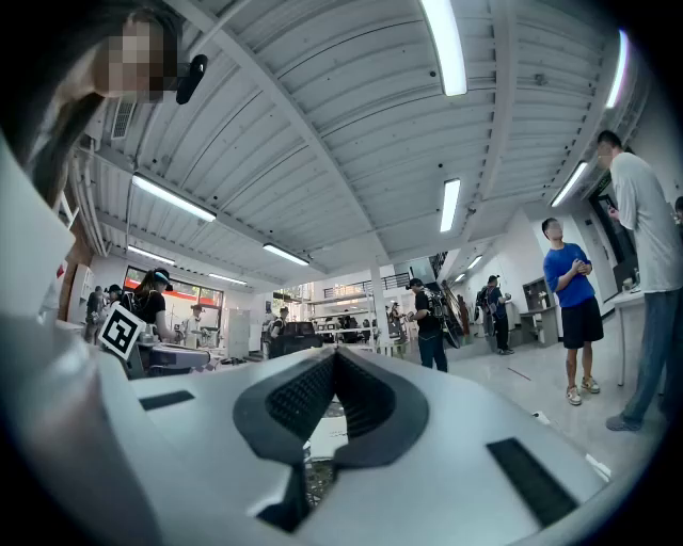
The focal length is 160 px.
Question: What distance separates point [338, 233] from the camera?
Answer: 3.22 m

Question: What's the distance to point [191, 296] from the camera position?
Answer: 4.09 m

Question: Point [328, 151] or point [304, 218], farther from camera?
Answer: point [304, 218]

Question: How far does point [466, 328] lie from the point of view of this shot?
Answer: 4.22 m

Question: farther from camera: point [333, 169] or point [216, 221]?
Answer: point [216, 221]

Question: How much distance lies between point [216, 221] and point [304, 218], point to point?
Answer: 1.48 m

